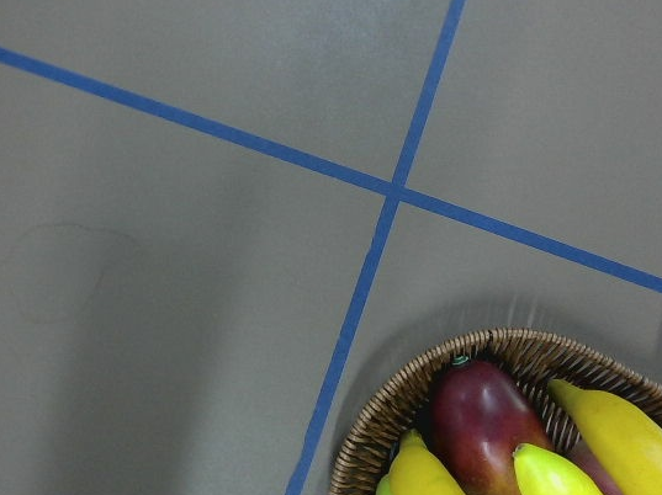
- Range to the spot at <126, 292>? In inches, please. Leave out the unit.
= 15
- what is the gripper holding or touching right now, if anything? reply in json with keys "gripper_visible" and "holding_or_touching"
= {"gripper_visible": false, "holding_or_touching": null}
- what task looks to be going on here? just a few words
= unclear, maybe picking or placing fruit
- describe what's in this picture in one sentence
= a woven basket of yellow, green and dark red-purple fruit sits in the lower right corner of a grey surface marked with two crossing strips of blue tape.
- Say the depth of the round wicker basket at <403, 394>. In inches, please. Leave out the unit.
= 14
